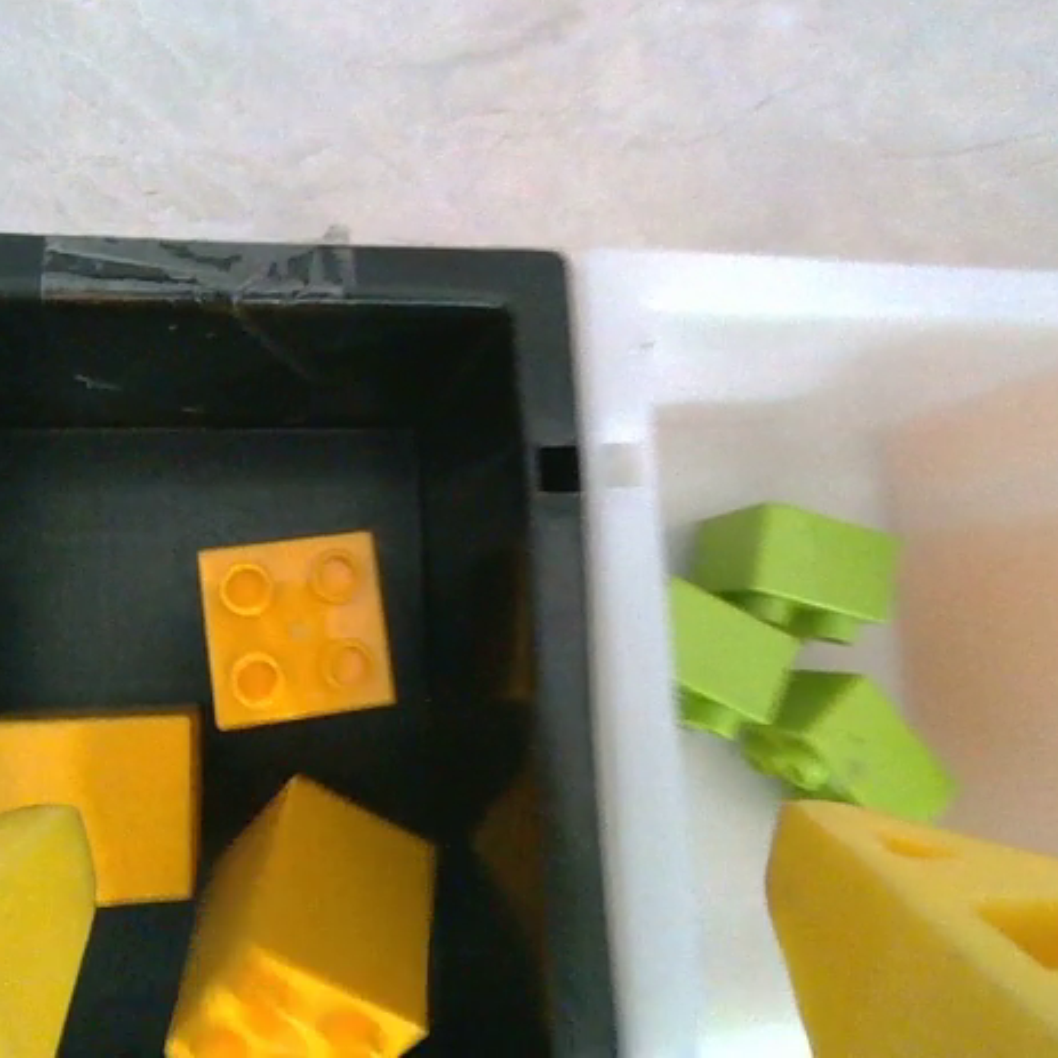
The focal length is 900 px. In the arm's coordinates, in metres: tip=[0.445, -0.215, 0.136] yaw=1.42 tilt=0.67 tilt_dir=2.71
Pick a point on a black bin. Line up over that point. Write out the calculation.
Black bin: pixel (544, 647)
Going straight down, the gripper lands at: (320, 764)
Offset right in the picture ≈ 0.024 m
Offset up in the picture ≈ 0.022 m
Picture right, in the arm's axes = (cos(yaw), sin(yaw)) = (cos(1.42), sin(1.42)) = (0.150, 0.989)
Picture up, in the arm's axes = (-sin(yaw), cos(yaw)) = (-0.989, 0.150)
Move = offset right × picture right + offset up × picture up = 0.024 × (0.150, 0.989) + 0.022 × (-0.989, 0.150) = (-0.018, 0.027) m
Goal = tip + move = (0.445, -0.215) + (-0.018, 0.027) = (0.427, -0.188) m
Length of the move = √((-0.018)² + 0.027²) = 0.032 m
Lined up already (within 0.02 m)? 0.032 ≥ 0.02, so no
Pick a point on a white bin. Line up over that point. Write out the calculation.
White bin: pixel (629, 362)
Going straight down, the gripper lands at: (320, 764)
Offset right in the picture ≈ 0.038 m
Offset up in the picture ≈ 0.065 m
Picture right, in the arm's axes = (cos(yaw), sin(yaw)) = (cos(1.42), sin(1.42)) = (0.150, 0.989)
Picture up, in the arm's axes = (-sin(yaw), cos(yaw)) = (-0.989, 0.150)
Move = offset right × picture right + offset up × picture up = 0.038 × (0.150, 0.989) + 0.065 × (-0.989, 0.150) = (-0.059, 0.047) m
Goal = tip + move = (0.445, -0.215) + (-0.059, 0.047) = (0.386, -0.168) m
Length of the move = √((-0.059)² + 0.047²) = 0.075 m
Lined up already (within 0.02 m)? 0.075 ≥ 0.02, so no
